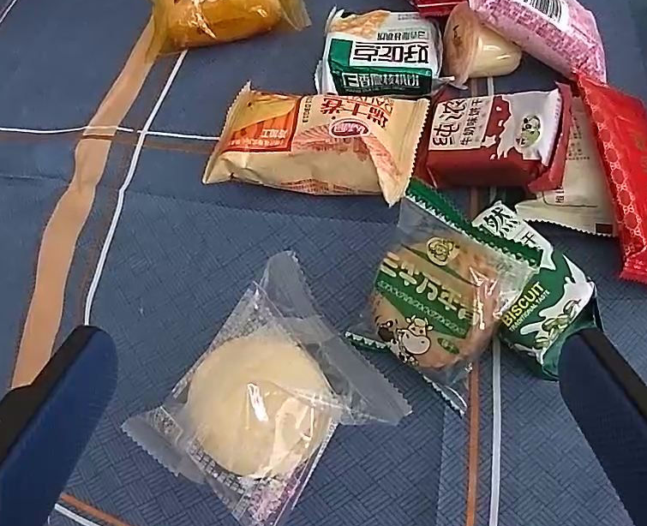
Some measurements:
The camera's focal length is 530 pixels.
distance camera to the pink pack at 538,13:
22 centimetres.
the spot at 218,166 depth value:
25 centimetres.
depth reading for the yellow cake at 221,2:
29 centimetres.
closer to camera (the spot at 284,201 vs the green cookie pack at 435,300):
The green cookie pack at 435,300.
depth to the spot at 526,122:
21 centimetres.
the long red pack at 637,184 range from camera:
20 centimetres.
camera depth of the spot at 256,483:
19 centimetres.
